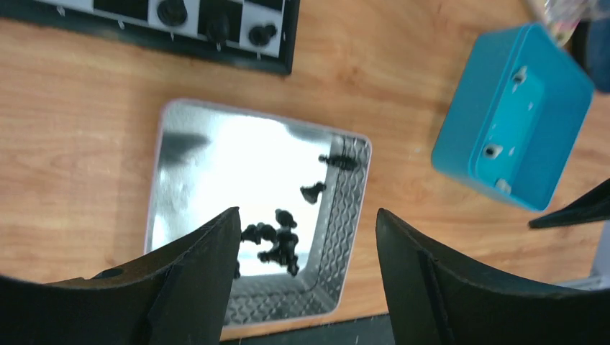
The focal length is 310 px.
| depth to the spot at (501, 45) (inches) | 13.6 |
| depth of the spot at (534, 287) (inches) | 2.2 |
| nearer to lens (the spot at (439, 227) / the spot at (84, 239)) | spot at (84, 239) |
| the spot at (136, 77) depth estimate (inches) | 9.0 |
| farther from camera (the spot at (292, 48) vs the spot at (586, 184)) | spot at (586, 184) |
| distance from the spot at (292, 48) to the spot at (586, 184) (inches) | 25.2 |
| the spot at (439, 227) / the spot at (534, 287) distance (inches) | 15.3 |
